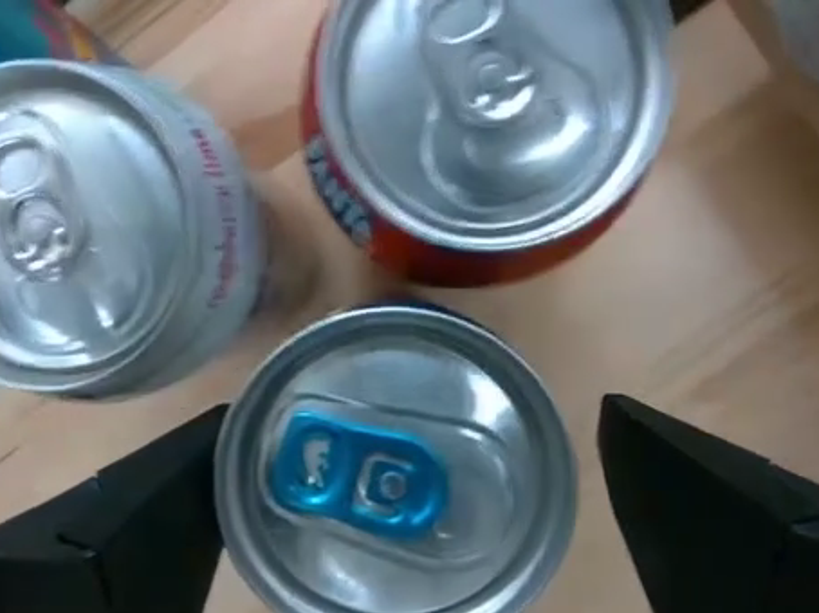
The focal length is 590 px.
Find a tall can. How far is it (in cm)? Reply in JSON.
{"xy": [73, 219], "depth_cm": 8.6}
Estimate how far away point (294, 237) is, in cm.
20.8
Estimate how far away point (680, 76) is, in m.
0.20
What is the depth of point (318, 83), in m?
0.08
